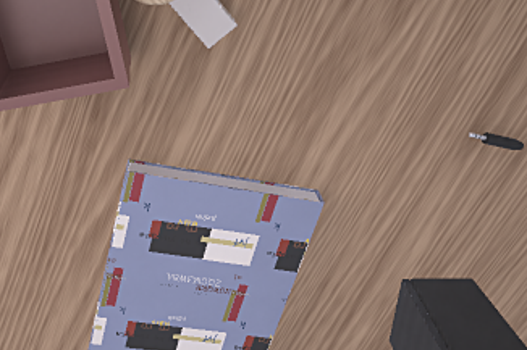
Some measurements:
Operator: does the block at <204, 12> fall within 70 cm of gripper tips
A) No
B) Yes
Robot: B
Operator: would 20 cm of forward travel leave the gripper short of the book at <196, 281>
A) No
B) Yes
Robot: B
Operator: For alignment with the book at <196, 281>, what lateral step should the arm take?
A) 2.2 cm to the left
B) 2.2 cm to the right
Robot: B
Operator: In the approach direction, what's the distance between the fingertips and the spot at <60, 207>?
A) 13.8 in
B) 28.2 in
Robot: A
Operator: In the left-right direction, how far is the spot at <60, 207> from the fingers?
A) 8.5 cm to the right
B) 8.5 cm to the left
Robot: B
